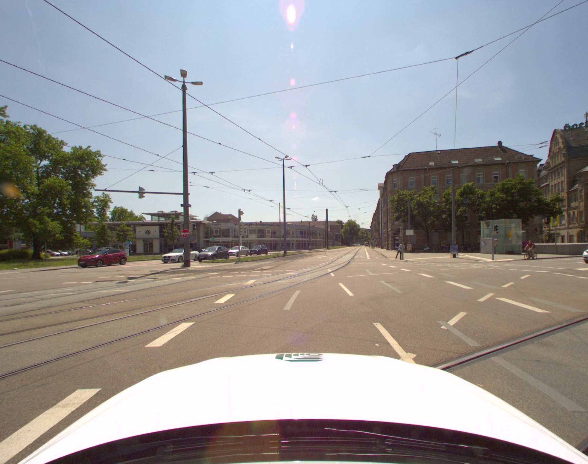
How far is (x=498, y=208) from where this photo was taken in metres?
43.8

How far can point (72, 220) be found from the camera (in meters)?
44.8

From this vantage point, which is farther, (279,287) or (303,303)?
(279,287)

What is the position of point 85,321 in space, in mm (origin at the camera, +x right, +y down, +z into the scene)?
(-4279, 1822, 5896)

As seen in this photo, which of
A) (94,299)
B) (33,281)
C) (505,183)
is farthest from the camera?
(505,183)

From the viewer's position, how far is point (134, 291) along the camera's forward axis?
10.2m

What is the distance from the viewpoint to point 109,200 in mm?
46170

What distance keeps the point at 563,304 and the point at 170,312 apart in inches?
366

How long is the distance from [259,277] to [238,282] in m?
1.90

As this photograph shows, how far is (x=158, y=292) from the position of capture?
956cm

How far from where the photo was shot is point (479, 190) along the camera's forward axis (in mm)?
47085

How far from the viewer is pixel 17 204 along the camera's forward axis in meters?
36.2

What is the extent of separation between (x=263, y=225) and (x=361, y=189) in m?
52.9

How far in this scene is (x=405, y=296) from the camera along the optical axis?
799 centimetres

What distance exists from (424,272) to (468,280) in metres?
3.34

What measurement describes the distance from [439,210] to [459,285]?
41.0 metres

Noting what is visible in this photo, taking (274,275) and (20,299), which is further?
(274,275)

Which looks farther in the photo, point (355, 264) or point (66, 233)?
point (66, 233)

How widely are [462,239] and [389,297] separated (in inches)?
2112

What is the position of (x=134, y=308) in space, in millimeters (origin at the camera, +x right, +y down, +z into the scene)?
(-3923, 1874, 7071)

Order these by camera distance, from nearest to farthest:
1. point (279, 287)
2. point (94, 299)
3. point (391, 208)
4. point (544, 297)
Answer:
point (544, 297) < point (94, 299) < point (279, 287) < point (391, 208)

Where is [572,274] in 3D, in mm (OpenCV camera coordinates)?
(12053, 1848, 12433)

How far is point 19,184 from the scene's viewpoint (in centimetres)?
3325
